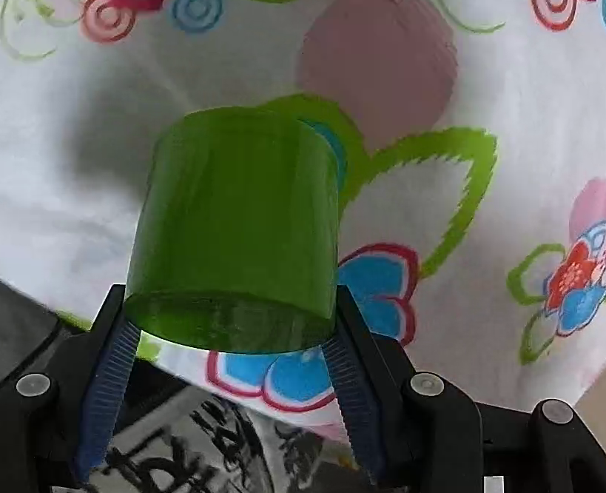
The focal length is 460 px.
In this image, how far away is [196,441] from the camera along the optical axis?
22.9 centimetres

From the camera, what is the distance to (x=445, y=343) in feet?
0.686

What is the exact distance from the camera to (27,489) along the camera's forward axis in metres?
0.049

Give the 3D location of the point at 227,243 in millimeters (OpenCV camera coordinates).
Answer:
(-15, -1, 89)

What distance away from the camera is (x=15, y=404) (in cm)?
6.4

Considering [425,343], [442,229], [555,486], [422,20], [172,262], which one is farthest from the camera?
[425,343]

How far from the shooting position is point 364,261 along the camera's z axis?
17.7cm

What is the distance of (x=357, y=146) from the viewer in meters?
0.156

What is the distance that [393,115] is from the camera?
15.4 cm

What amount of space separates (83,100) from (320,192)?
8.3 centimetres

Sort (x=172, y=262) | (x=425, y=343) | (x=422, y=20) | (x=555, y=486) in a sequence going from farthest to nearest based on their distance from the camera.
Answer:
(x=425, y=343), (x=422, y=20), (x=172, y=262), (x=555, y=486)

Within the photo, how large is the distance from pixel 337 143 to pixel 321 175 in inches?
2.06

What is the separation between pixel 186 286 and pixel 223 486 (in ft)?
0.631

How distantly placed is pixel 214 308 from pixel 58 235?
0.278ft

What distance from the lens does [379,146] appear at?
0.517 ft

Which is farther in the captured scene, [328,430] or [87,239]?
[328,430]

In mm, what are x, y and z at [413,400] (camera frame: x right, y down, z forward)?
(21, 28, 79)

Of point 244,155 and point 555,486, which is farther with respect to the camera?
point 244,155

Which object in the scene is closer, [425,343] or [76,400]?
[76,400]

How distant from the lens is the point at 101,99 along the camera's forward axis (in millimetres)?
128

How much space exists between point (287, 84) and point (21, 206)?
0.101m

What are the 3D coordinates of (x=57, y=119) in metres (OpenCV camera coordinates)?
(-0.078, -0.040, 0.127)

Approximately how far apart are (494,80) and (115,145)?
0.464 feet
